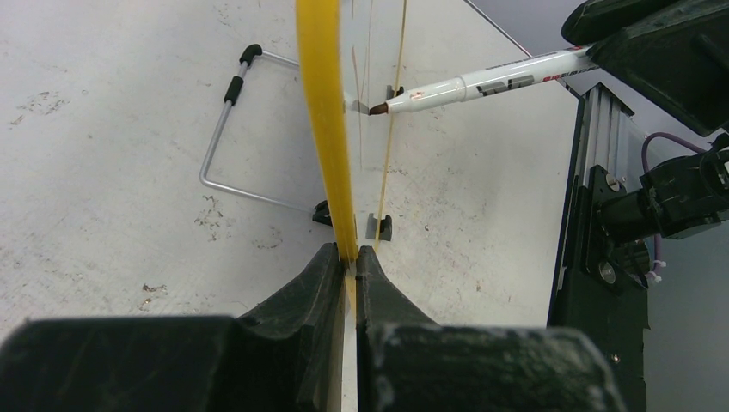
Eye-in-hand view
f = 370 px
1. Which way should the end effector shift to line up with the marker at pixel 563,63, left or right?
Pretty sure it's right.
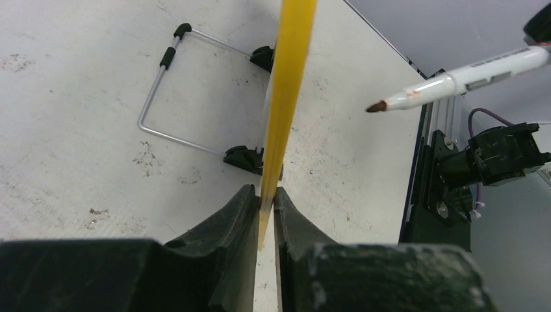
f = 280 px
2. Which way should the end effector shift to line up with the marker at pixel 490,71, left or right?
Pretty sure it's right.
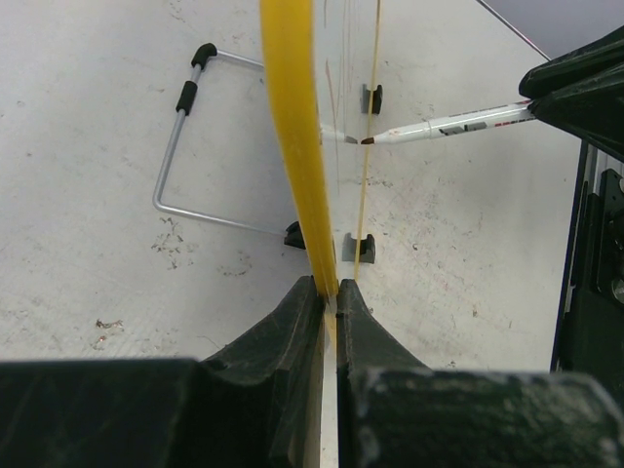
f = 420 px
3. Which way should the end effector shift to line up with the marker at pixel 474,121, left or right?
Pretty sure it's right.
